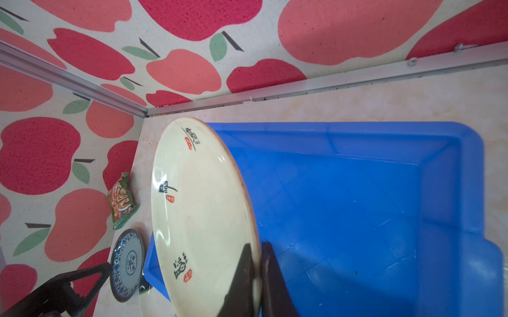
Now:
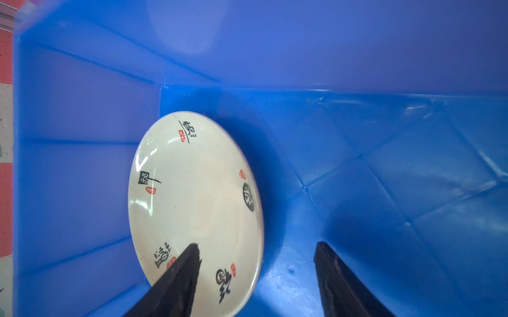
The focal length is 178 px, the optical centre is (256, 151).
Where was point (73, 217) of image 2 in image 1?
hidden
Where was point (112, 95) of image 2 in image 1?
hidden
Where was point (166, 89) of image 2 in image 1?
hidden
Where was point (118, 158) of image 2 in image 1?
hidden
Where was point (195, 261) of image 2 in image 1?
on the gripper
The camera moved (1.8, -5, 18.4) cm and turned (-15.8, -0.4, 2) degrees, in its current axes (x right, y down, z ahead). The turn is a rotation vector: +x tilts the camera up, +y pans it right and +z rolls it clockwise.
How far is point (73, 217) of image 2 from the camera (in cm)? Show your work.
Match in image 1: hidden, so can't triangulate
Depth: about 14.9 cm
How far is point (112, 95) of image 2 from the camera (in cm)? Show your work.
Match in image 1: hidden, so can't triangulate
Depth: about 15.5 cm
